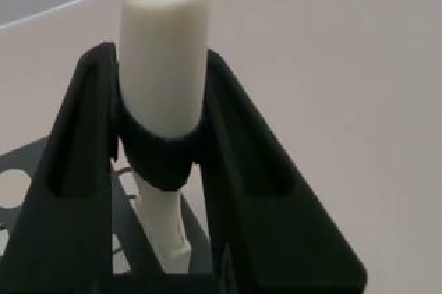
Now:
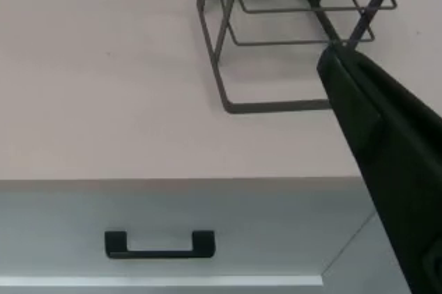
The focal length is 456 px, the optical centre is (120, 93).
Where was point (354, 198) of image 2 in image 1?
out of view
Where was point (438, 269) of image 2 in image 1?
on the gripper
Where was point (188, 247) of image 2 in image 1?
out of view
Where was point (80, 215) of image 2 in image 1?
out of view
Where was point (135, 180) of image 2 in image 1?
out of view
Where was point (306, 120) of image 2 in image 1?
out of view
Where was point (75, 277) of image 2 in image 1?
out of view
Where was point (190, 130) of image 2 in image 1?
out of view
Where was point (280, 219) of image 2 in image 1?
out of view
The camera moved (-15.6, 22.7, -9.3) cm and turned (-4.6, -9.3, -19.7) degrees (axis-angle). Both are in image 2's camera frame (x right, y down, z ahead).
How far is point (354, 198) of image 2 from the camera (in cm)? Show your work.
Match in image 1: out of view, so can't triangulate
Depth ≈ 35.8 cm
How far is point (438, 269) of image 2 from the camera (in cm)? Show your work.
Match in image 1: it moves with the camera, so can't triangulate
Depth ≈ 8.3 cm
